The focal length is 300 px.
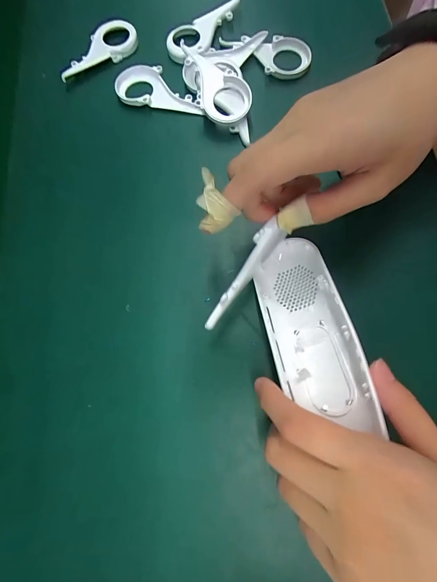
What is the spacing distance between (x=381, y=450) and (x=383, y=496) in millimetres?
19

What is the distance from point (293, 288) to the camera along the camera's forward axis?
23.3 centimetres

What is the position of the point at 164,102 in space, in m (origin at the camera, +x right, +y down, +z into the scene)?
(-0.052, -0.184, 0.307)

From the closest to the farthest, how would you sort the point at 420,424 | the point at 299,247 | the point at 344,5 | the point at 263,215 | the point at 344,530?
the point at 344,530
the point at 420,424
the point at 263,215
the point at 299,247
the point at 344,5

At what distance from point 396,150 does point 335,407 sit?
0.148 metres

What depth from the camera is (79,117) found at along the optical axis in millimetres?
313

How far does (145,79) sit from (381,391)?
1.156ft

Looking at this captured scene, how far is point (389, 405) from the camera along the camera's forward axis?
157 mm

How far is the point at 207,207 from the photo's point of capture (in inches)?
6.79

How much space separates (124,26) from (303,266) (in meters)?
0.323

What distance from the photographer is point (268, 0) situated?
0.609 m

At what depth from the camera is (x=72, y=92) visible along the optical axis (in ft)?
1.055

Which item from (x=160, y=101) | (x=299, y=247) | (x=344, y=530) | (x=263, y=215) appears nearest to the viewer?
(x=344, y=530)

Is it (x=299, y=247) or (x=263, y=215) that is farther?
(x=299, y=247)

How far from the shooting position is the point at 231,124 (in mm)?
285

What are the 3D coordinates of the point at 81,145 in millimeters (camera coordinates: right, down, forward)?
(-133, -142, 307)

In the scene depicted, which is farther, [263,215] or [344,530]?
[263,215]

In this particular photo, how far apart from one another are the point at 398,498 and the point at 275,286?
0.498 ft

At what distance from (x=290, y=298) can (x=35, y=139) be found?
284 mm

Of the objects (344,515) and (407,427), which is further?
(407,427)

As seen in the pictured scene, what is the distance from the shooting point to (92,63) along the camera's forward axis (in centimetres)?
32.5

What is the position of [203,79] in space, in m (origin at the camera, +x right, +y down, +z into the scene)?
(-0.013, -0.196, 0.291)

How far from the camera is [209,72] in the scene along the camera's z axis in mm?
293
